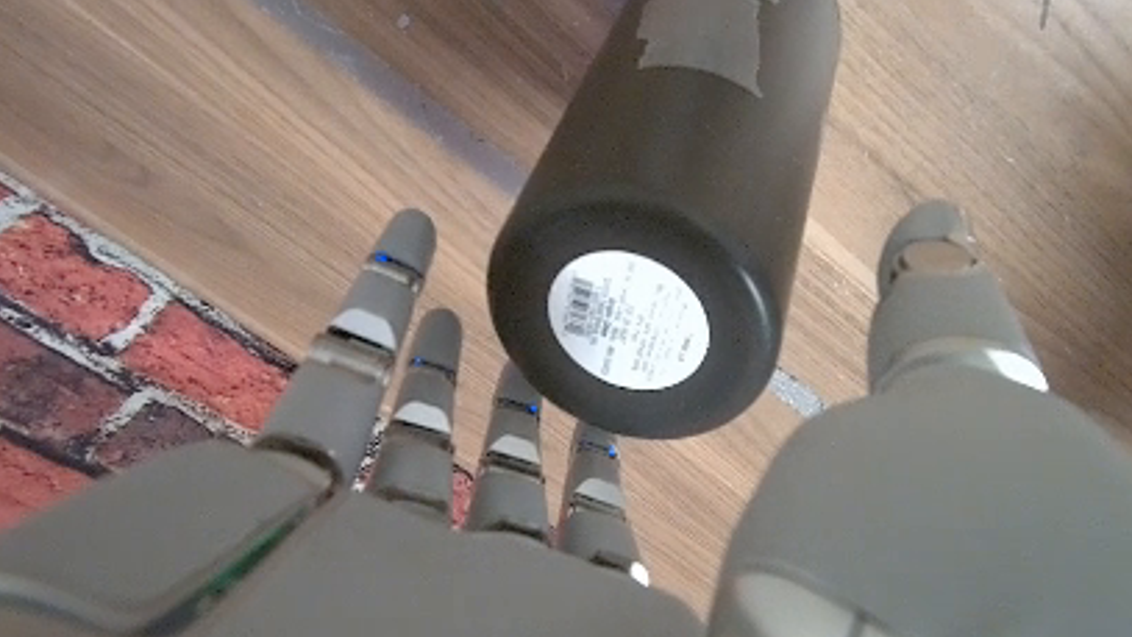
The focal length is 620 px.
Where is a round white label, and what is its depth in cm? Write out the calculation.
Location: (627, 310)
Endpoints: (549, 319), (705, 319)
Span in pixels = 705 - 549 = 156 px
Real span ~ 3.8 cm
Depth = focal length * real span / span in pixels = 620 * 3.8 / 156 = 15.1 cm
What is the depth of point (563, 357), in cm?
15.6
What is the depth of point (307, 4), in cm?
29.5
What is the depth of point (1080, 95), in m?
0.234
